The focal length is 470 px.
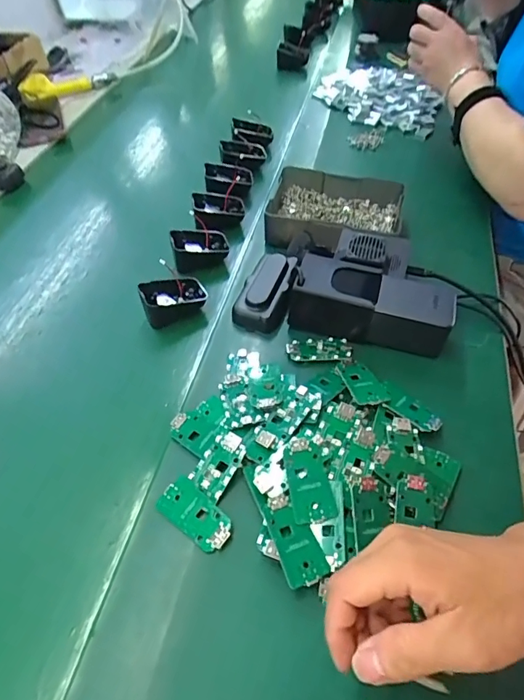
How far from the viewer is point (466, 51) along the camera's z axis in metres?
0.673

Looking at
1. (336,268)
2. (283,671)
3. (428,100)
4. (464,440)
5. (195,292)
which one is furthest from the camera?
(428,100)

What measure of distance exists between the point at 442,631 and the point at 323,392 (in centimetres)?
22.6

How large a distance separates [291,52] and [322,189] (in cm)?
52.7

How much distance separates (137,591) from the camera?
33.6 cm

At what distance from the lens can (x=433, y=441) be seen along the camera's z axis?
402mm

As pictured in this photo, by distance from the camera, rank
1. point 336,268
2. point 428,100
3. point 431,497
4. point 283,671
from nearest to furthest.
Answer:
point 283,671, point 431,497, point 336,268, point 428,100

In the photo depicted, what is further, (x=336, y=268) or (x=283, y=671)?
(x=336, y=268)

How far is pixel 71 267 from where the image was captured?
0.589 metres

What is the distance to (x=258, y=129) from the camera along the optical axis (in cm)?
75.1

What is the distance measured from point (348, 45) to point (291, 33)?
0.407 feet

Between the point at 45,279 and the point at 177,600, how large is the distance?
413mm

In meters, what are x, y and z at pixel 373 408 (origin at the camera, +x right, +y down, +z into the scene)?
(0.101, 0.052, 0.420)

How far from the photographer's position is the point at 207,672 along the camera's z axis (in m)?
0.306

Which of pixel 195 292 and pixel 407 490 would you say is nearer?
pixel 407 490

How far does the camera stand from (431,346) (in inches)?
18.14

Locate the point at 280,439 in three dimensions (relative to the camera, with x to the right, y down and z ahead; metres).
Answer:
(0.016, 0.075, 0.389)

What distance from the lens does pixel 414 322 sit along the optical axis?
17.36 inches

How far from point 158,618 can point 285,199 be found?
50.5 centimetres

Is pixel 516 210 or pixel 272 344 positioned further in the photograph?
pixel 516 210

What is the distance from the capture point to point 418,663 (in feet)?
0.743

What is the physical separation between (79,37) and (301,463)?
1.285m

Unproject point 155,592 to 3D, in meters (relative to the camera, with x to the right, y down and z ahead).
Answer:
(-0.077, 0.174, 0.336)
